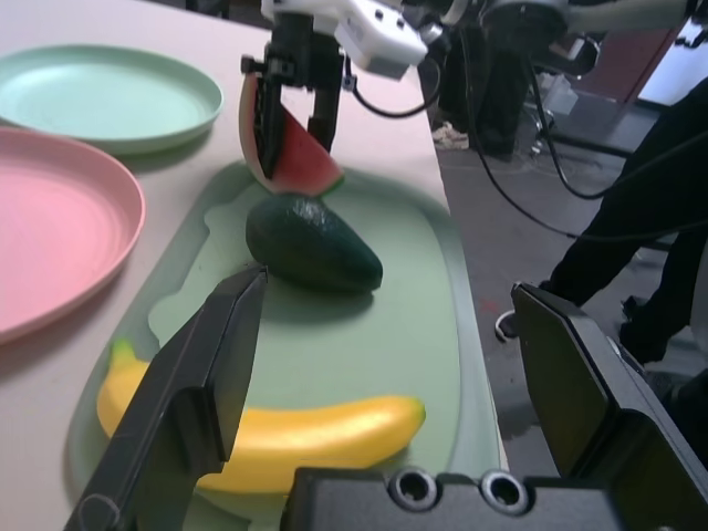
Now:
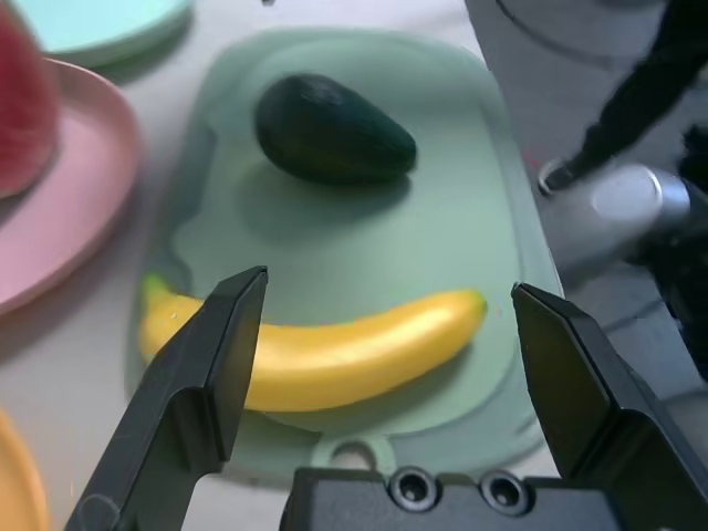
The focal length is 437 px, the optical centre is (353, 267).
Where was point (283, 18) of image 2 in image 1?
hidden
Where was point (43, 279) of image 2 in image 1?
[18, 326]
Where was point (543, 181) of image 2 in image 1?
[498, 325]
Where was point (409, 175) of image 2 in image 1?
[374, 292]
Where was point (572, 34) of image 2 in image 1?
[530, 204]
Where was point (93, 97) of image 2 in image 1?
[109, 180]
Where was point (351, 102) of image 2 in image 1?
[333, 222]
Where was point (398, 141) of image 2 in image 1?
[368, 261]
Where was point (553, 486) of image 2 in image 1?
on the gripper
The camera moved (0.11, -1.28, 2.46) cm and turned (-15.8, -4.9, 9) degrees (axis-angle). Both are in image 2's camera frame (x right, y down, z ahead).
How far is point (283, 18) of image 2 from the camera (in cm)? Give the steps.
In image 1: hidden, so can't triangulate
Estimated depth ≈ 35.2 cm
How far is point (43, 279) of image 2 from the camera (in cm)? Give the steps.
In image 1: (18, 326)
Lens distortion: small
With the camera's turn undone = (18, 326) rotated by (15.8, 4.9, -9) degrees = (81, 251)
Parallax in x = 81 - 43 = 38 px
Pixels from centre = 81 - 353 = -272 px
Depth = (focal length · move right - pixels from centre · move ahead) / parallax = (437 · 0.11 - (-272) · 2.46) / 38 = (48.07 - (-669.12)) / 38 = 717.19 / 38 = 18.9 cm
